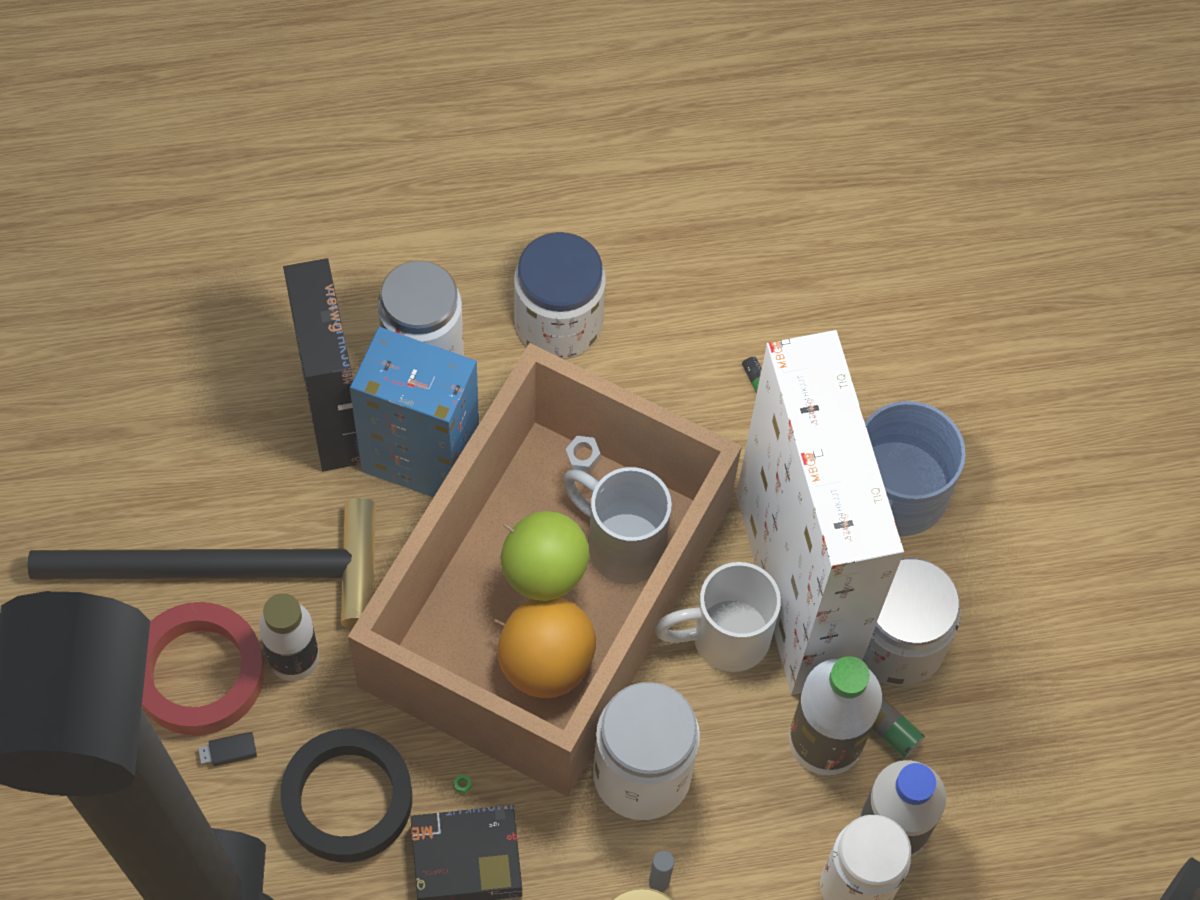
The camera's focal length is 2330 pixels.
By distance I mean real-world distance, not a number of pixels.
- How far is the point at <58, 576> away from the point at <739, 749>?
- Around 1.9 ft.
- Determine whether the jar at <645, 751> is positioned at a distance of less than 11 ft from the camera.
- Yes.
- Next, the distance between the mug at <624, 515> and the nut at <581, 444>.
- That's roughly 0.3 ft.
- Find out if the point at <133, 891> is farther than 9 ft from the camera
- No.
- How far is the bottle at <288, 638> from the jar at <645, 751>?
- Around 1.0 ft, point to point.
- What is the distance between the point at <657, 95> and the point at <710, 477>, measured point to point?
- Around 1.5 ft, point to point.
- Give me the depth of the nut at <581, 444>.
- 6.4 ft.
- Camera distance of the mug at <624, 515>?
- The camera is 6.6 ft from the mug at <624, 515>.
